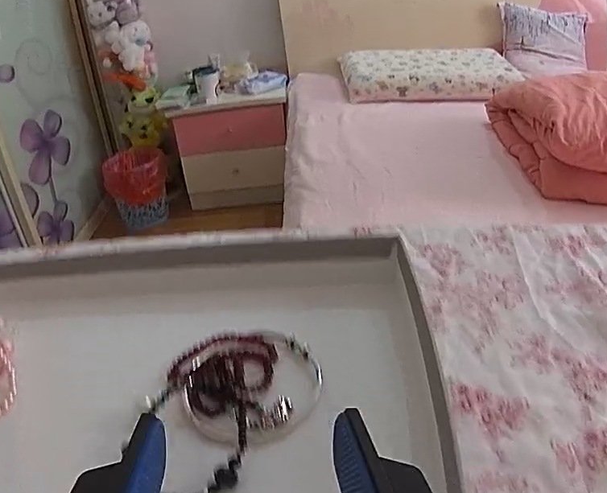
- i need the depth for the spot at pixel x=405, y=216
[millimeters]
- 1010 mm
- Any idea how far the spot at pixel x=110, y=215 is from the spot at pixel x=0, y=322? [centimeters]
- 192.8 cm
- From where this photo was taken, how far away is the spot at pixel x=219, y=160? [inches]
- 76.4 in
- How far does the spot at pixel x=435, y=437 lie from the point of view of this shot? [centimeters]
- 18.7 cm
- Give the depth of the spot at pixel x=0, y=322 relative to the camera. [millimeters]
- 282 mm
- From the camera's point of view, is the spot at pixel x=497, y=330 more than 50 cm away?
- no
